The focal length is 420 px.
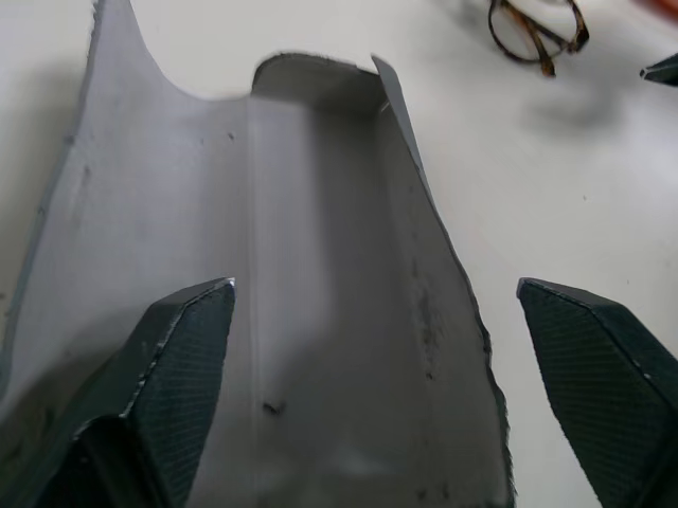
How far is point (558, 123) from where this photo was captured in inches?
8.68

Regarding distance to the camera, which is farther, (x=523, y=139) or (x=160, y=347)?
(x=523, y=139)

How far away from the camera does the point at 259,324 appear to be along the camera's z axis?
127mm

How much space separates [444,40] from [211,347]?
217 mm

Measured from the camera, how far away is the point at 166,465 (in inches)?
2.55

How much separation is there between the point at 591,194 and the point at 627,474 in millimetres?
170

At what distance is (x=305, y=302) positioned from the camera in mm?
134

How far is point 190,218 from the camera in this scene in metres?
0.133

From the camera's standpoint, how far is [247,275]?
0.439ft

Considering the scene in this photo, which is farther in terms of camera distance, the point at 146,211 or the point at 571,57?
the point at 571,57

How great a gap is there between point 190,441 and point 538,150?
0.201m

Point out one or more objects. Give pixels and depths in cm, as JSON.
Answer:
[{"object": "open case", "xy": [319, 266], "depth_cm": 14.2}]

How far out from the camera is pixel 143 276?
119 millimetres

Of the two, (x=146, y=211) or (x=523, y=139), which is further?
(x=523, y=139)

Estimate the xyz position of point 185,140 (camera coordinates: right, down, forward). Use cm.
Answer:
(-5.6, -4.2, 15.1)

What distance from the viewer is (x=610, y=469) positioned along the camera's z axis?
6.9 centimetres

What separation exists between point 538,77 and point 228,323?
0.228 metres

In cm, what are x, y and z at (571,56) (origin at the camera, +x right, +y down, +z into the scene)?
(14.3, -12.3, 25.5)
